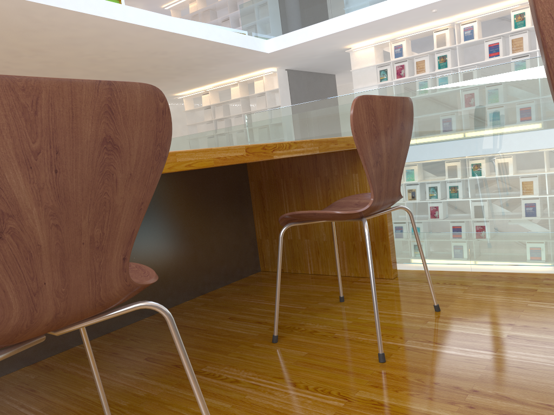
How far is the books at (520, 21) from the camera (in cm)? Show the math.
Endpoints: (519, 13), (519, 28)
Real size ≈ 21.5 cm
Apparent size = 28 − 13 = 15 px
Focal length ≈ 480 px
Distance = focal length × real size ÷ apparent size = 480 × 21.5 ÷ 15 = 688.0 cm
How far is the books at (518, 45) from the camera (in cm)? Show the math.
Endpoints: (517, 37), (517, 52)
Real size ≈ 21.5 cm
Apparent size = 52 − 37 = 15 px
Distance = focal length × real size ÷ apparent size = 480 × 21.5 ÷ 15 = 688.0 cm
